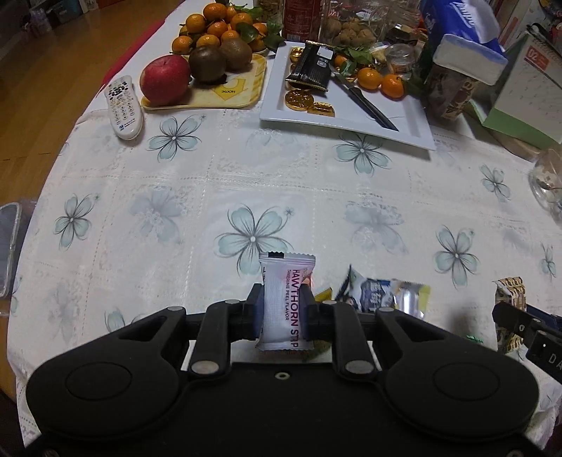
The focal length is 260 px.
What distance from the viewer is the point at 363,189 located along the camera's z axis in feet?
0.990

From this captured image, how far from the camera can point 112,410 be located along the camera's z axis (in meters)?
0.037

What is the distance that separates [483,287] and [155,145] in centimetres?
47.9

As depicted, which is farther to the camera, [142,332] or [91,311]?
[91,311]

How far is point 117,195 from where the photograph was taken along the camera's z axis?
0.283 m

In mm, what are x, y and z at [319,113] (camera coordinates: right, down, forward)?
(48, -157, 329)

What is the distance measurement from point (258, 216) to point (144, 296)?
15.2 centimetres

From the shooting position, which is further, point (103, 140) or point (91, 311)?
point (103, 140)

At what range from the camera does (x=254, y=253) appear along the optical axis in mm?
267

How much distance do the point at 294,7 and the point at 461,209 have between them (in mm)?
432

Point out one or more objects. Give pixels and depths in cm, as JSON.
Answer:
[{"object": "white hawthorn strip packet", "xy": [285, 302], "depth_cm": 14.1}, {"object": "white rectangular tray", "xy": [414, 133], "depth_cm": 33.2}, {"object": "knife", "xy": [367, 103], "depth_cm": 34.0}, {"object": "dark bar wrapper", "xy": [311, 66], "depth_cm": 35.0}, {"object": "tabletop", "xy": [316, 197], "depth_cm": 29.5}]

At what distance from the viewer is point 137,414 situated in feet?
0.126

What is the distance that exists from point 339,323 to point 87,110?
52.5 cm

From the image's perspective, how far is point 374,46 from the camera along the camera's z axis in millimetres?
366

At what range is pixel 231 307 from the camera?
0.345 ft

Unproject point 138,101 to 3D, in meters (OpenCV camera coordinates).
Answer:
(-0.219, -0.192, 0.317)

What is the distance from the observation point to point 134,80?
37.0 centimetres

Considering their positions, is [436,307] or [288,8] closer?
[436,307]
